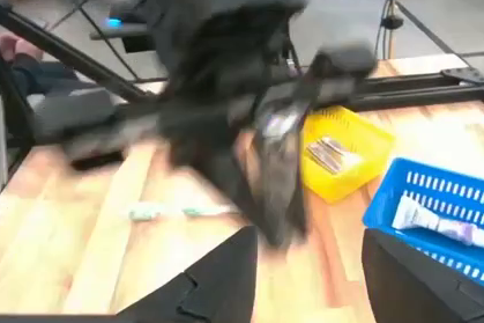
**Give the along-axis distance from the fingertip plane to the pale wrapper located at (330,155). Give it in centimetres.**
around 37.3 centimetres

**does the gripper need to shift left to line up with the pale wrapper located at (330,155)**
no

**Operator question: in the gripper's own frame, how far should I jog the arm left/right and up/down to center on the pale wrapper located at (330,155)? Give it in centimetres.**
5.2 centimetres to the right, 9.2 centimetres down

